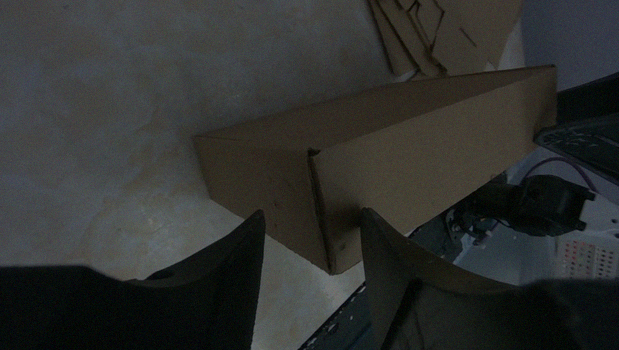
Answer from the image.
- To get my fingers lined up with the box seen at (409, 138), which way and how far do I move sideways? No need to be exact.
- Right: 2 in.
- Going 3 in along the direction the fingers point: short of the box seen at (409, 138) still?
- No.
